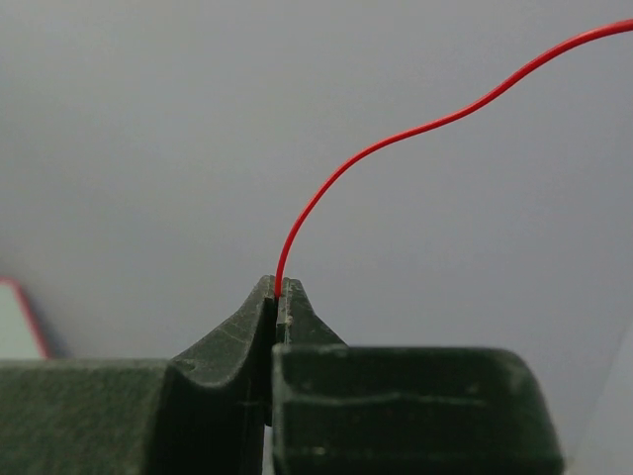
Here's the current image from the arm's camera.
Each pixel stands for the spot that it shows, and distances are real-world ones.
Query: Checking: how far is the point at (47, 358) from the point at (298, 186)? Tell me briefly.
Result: roughly 51.5 centimeters
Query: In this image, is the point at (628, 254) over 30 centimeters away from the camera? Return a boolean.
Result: true
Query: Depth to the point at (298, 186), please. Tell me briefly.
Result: 58.5 centimeters from the camera.
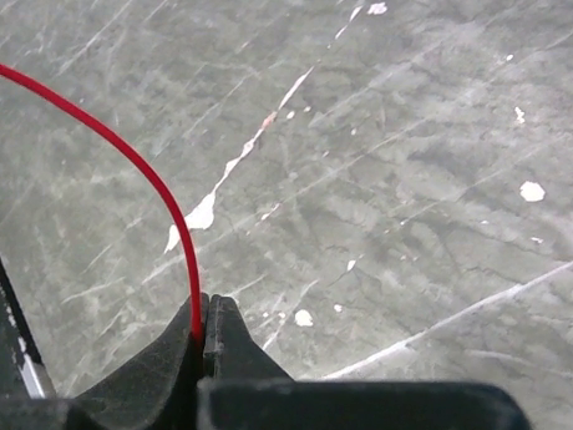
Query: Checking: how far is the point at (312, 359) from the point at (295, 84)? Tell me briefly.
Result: roughly 13.0 centimeters
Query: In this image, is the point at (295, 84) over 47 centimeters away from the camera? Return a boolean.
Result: false
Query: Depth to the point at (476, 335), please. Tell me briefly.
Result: 18.5 centimeters from the camera.
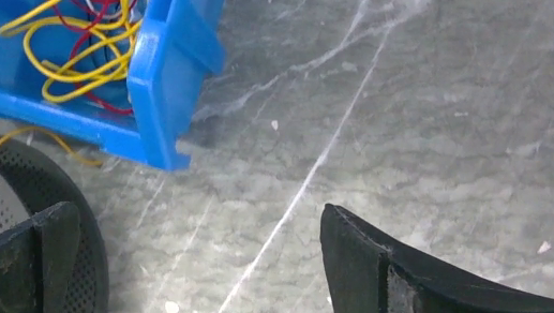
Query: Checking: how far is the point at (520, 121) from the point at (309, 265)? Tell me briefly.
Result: roughly 14.2 centimeters
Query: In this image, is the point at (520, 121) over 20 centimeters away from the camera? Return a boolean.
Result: true
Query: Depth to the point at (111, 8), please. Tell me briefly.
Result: 27.8 centimeters from the camera.
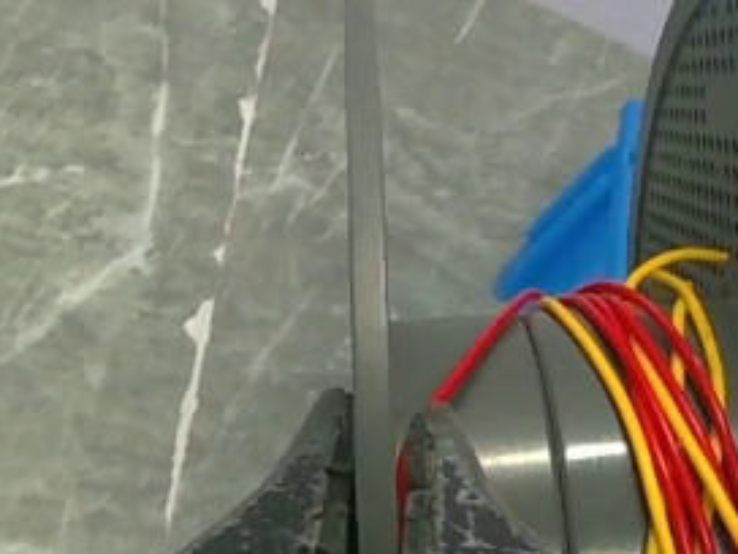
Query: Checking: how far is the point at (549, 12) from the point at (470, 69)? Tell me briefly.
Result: roughly 9.1 centimeters
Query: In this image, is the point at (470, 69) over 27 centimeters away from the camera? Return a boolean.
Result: true
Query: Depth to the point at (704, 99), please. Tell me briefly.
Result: 20.1 centimeters from the camera.
